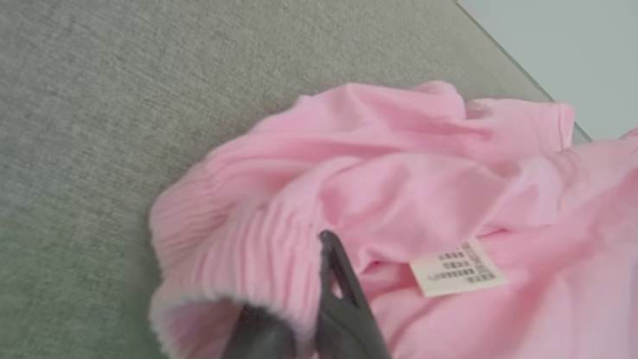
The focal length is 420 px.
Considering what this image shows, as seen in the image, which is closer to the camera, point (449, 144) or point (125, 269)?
point (125, 269)

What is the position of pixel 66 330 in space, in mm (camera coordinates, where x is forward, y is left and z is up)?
(84, 55, -32)

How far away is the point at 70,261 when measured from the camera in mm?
89

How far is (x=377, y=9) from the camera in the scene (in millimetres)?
216

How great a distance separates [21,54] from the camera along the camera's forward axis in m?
0.097

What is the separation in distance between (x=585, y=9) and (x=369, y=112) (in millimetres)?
1093

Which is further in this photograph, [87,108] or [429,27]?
[429,27]

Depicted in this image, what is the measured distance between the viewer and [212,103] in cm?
12.8

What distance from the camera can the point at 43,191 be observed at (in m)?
0.090

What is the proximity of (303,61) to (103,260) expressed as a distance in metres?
0.103

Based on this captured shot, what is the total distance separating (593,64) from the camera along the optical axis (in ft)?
3.742

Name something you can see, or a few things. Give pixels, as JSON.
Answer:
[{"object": "garment", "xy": [428, 264]}]

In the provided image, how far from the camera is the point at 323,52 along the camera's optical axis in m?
0.171

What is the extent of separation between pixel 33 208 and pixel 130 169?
0.024 meters

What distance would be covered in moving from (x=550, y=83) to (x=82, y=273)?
1.334 metres

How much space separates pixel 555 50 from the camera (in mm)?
1115

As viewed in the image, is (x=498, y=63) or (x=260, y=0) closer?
(x=260, y=0)

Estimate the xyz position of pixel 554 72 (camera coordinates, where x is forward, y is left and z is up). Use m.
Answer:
(1.177, -0.621, 0.282)
